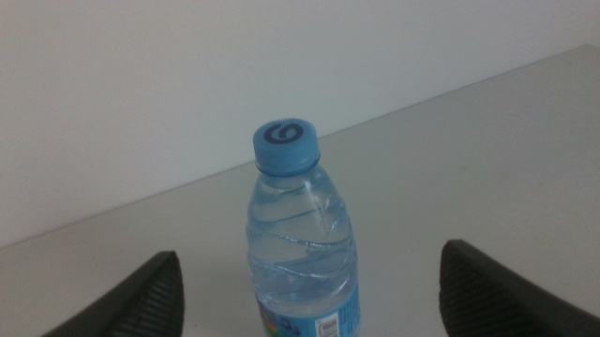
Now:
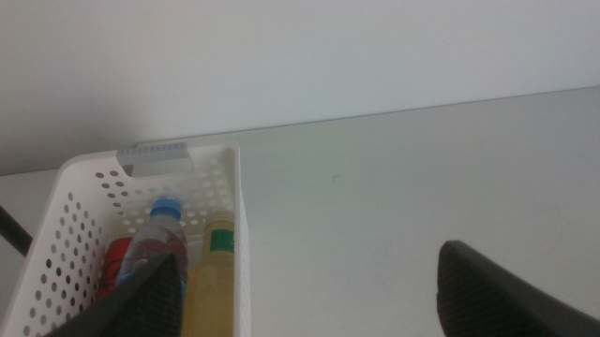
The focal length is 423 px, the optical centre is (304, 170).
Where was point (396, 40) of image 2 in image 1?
[171, 71]
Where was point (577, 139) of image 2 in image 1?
[436, 160]
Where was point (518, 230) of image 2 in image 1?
[402, 295]
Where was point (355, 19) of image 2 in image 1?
[93, 42]
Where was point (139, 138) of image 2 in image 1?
out of view
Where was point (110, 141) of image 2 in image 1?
out of view
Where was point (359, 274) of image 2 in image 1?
out of view
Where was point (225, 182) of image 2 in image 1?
out of view
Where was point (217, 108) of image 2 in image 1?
out of view
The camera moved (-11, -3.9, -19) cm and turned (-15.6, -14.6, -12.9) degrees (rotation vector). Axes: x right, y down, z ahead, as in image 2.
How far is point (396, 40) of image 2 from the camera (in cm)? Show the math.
In image 1: (171, 71)
Lens distortion: small
With the camera's turn undone = (171, 71) rotated by (15.6, 14.6, 12.9) degrees = (315, -73)
Shift in y = -73 - 40 = -113 px
Pixels from centre = -73 - 170 = -243 px
Depth = (focal length * move down - pixels from centre * move ahead) / shift = (423 * (-3.9) - (-243) * (-19)) / (-113) = (-1649.7 - 4617) / (-113) = -6266.7 / (-113) = 55.5 cm
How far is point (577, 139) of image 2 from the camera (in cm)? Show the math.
In image 1: (436, 160)
Lens distortion: small
With the camera's turn undone = (436, 160) rotated by (15.6, 14.6, 12.9) degrees = (588, 82)
Shift in y = 82 - 139 = -57 px
Pixels from centre = 82 - 170 = -88 px
Depth = (focal length * move down - pixels from centre * move ahead) / shift = (423 * (-3.9) - (-88) * (-19)) / (-57) = (-1649.7 - 1672) / (-57) = -3321.7 / (-57) = 58.3 cm
